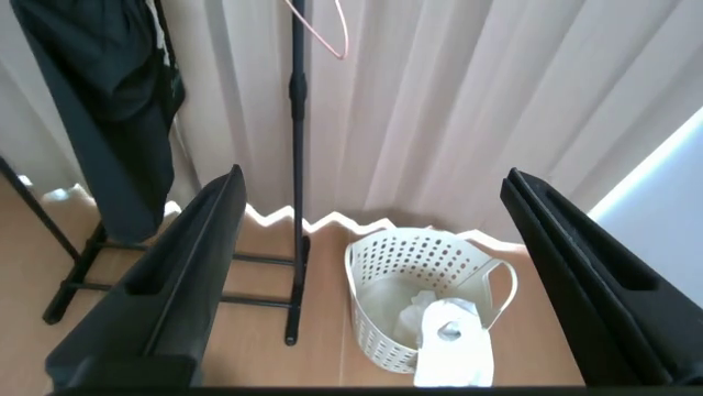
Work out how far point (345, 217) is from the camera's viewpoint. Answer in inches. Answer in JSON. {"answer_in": 57.8}
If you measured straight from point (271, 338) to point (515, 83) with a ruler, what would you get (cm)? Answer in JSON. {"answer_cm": 104.8}
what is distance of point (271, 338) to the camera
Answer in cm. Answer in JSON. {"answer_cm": 115.3}
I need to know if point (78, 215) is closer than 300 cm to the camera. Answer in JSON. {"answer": true}
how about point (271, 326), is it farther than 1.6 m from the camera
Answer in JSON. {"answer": false}
